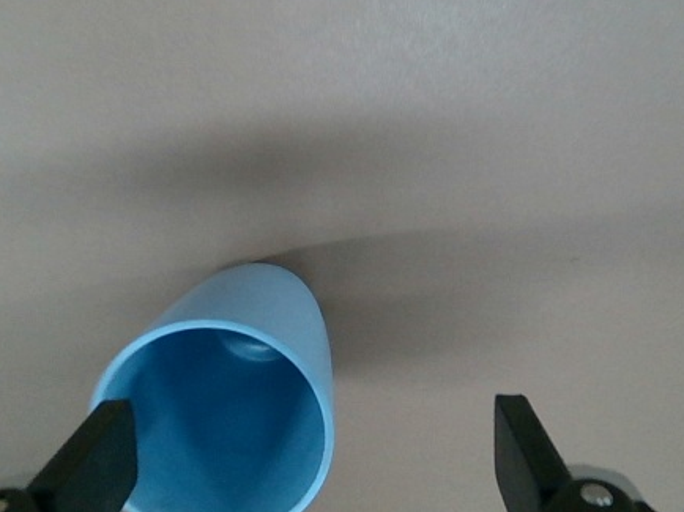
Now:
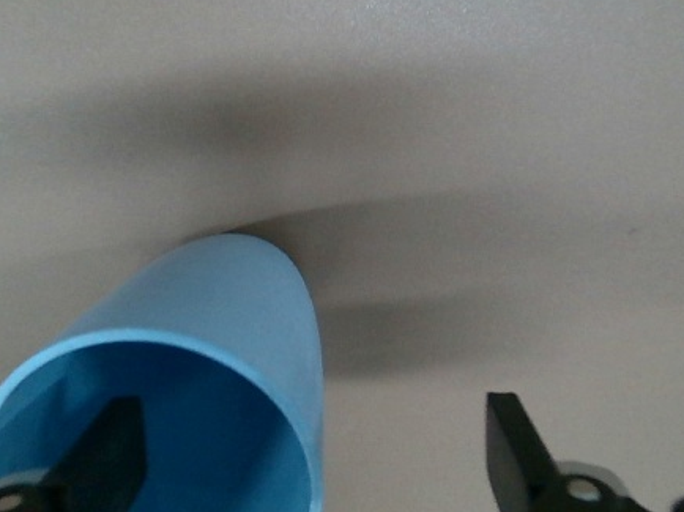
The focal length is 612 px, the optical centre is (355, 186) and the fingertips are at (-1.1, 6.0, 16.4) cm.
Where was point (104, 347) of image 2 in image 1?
[174, 336]
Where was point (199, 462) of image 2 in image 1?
[239, 436]
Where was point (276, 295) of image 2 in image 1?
[300, 307]
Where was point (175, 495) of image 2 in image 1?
[218, 461]
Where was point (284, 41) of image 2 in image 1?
[301, 104]
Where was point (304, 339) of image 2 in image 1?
[320, 339]
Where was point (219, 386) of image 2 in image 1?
[256, 370]
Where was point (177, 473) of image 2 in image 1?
[223, 443]
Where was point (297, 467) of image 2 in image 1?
[316, 432]
